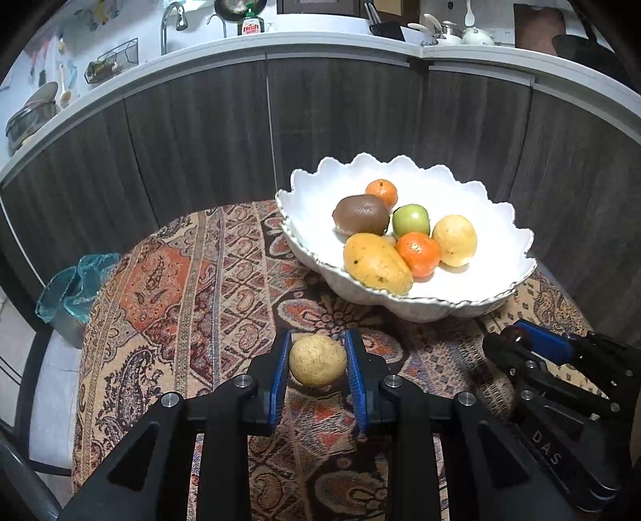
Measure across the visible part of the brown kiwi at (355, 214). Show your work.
Actual size ≈ 6.2 cm
Edge pixels: (332, 215), (389, 214)
Size in pixels = √((389 - 332)² + (215 - 214)²) = 57 px
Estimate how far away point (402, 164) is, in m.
0.332
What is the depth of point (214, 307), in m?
0.217
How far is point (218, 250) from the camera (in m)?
0.278
